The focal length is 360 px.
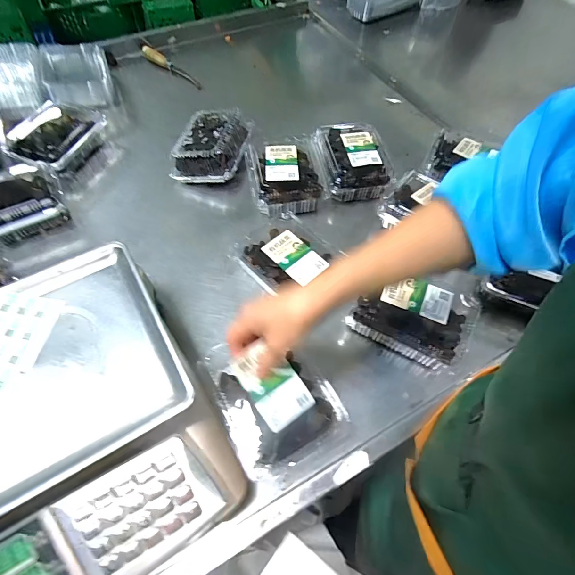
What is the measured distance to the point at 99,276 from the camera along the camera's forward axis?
1.462 ft

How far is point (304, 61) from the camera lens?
3.975 feet

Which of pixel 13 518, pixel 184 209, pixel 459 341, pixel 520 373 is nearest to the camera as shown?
pixel 520 373

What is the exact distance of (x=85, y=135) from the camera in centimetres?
73.7

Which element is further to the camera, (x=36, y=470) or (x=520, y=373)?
(x=36, y=470)

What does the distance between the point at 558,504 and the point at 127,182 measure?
758 millimetres

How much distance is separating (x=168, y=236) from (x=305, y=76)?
94.6cm

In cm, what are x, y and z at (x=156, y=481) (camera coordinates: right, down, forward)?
(-13.4, 19.8, 36.5)

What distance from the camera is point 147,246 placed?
619 millimetres

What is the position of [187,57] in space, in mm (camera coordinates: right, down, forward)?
(-290, -668, 1038)

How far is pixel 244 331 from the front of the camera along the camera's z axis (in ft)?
1.203

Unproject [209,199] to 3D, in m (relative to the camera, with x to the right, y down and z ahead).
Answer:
(-0.147, -0.167, 0.679)

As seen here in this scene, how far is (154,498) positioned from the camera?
14.25 inches

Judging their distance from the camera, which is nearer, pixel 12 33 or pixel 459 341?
pixel 459 341

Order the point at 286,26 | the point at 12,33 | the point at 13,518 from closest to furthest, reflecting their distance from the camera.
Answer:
the point at 13,518, the point at 286,26, the point at 12,33

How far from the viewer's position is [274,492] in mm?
427

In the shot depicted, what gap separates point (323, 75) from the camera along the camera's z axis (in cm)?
124.8

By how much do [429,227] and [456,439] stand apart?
209mm

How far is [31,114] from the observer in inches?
30.61

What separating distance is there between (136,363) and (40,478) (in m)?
0.126

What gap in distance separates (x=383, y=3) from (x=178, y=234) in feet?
3.277

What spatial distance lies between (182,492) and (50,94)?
831 mm

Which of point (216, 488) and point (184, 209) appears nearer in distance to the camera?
point (216, 488)
